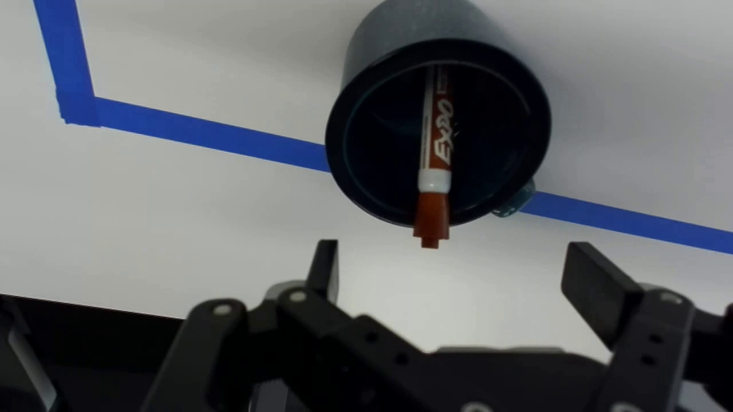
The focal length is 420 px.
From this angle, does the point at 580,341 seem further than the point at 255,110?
Yes

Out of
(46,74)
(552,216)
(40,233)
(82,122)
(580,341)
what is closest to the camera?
(46,74)

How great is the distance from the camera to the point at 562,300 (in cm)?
40.8

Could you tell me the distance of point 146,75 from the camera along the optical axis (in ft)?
0.90

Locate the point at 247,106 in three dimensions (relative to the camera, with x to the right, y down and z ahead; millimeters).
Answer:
(-82, -69, 286)

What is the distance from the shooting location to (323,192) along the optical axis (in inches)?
13.03

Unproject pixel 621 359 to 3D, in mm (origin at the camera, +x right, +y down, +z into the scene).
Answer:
(51, 30, 84)

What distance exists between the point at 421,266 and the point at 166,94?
247 mm

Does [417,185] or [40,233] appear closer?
[417,185]

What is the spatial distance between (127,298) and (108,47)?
0.903ft

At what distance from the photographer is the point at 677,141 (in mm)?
293

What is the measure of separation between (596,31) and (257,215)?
272 mm

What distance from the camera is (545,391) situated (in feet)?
0.28

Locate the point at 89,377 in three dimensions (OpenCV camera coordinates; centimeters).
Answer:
(-62.6, 38.1, 94.2)

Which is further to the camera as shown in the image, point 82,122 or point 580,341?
point 580,341

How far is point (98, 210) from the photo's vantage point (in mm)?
355

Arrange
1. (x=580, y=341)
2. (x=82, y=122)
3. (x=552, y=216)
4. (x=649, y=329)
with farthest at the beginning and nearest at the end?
(x=580, y=341) → (x=552, y=216) → (x=82, y=122) → (x=649, y=329)

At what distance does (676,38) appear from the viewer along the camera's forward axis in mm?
248

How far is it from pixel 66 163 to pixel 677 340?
38.4 cm

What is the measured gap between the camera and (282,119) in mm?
291

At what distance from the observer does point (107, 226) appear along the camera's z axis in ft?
1.20

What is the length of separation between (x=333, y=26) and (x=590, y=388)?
0.750 ft

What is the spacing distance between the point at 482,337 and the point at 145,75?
1.283 feet
